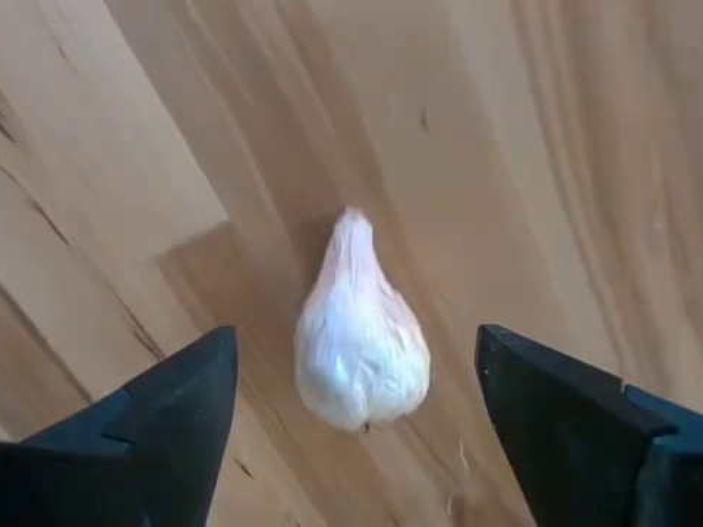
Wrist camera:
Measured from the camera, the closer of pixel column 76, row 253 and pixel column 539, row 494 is pixel column 539, row 494.
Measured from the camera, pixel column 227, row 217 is 15.6 centimeters away.
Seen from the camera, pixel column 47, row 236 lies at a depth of 15.6 centimeters.
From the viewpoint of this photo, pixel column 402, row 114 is 14.7 centimeters away.
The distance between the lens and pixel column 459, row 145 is 15.0 centimeters.
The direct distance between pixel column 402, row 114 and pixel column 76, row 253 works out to 11.9 centimeters.
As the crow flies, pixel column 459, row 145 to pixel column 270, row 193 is 6.2 centimeters.
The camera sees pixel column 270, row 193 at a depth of 15.4 centimeters.
